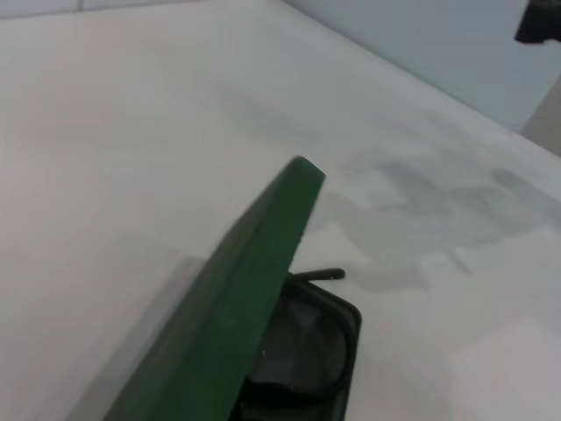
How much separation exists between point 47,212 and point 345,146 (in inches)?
10.51

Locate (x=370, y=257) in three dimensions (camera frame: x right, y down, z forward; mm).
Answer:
(61, 28, 340)

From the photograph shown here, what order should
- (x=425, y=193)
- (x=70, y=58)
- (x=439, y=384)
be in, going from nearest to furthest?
(x=439, y=384) → (x=70, y=58) → (x=425, y=193)

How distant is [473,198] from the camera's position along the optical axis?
479mm

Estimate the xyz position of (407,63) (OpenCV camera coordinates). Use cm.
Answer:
(17.4, -19.6, 70.6)

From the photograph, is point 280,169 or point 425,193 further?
point 425,193

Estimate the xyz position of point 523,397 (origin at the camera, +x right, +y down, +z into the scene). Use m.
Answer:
(0.134, 0.100, 0.291)

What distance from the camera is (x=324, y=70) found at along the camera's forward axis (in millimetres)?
592

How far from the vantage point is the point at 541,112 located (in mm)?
696

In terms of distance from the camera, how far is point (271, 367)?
9.27 inches

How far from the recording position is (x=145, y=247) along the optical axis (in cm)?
26.9

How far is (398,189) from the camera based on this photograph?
1.425 feet

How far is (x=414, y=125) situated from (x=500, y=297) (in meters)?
0.255

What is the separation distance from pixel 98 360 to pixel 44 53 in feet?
0.837

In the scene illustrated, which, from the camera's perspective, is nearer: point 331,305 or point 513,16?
point 331,305

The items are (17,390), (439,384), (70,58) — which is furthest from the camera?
(70,58)

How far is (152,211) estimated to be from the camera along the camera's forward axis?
29.3cm

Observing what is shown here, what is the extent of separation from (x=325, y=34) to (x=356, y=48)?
4.5cm

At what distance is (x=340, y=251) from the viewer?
0.333 m

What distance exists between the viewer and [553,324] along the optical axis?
1.190 ft

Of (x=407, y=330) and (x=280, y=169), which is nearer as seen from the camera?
(x=407, y=330)

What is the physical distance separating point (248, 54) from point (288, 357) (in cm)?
37.0

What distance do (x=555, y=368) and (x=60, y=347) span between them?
0.279 m
